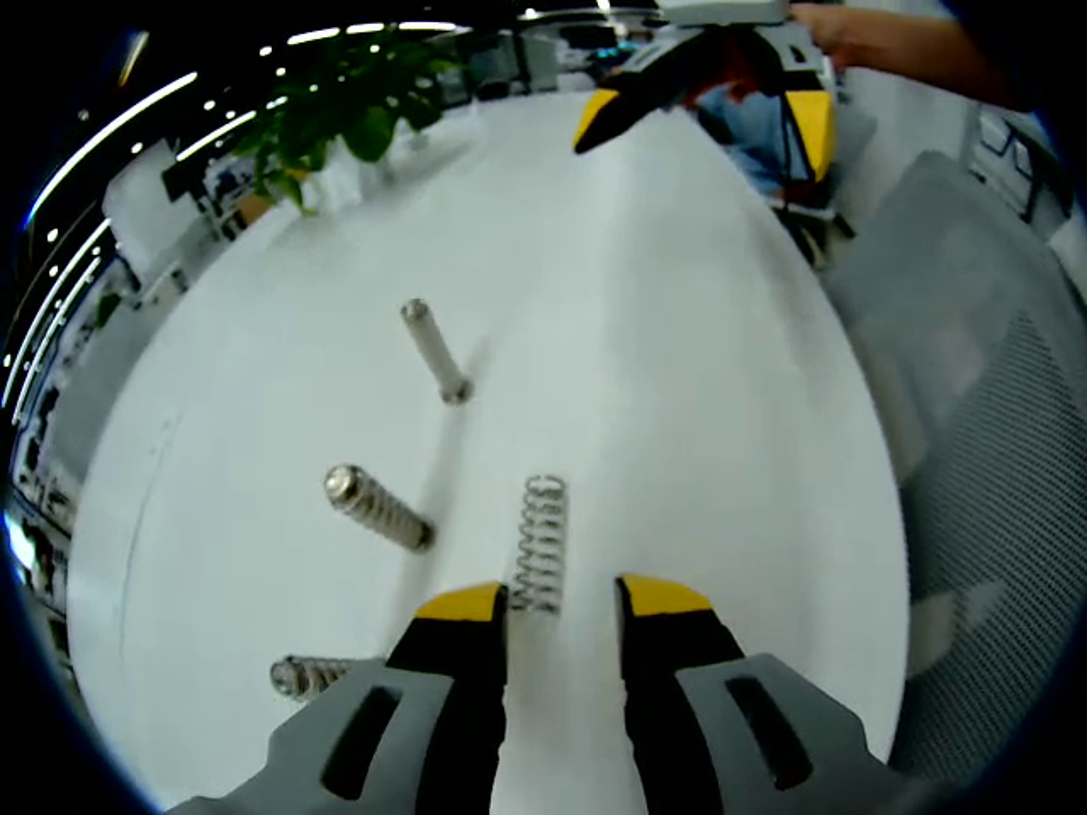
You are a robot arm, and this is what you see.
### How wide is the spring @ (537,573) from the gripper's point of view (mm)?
Approximately 16 mm

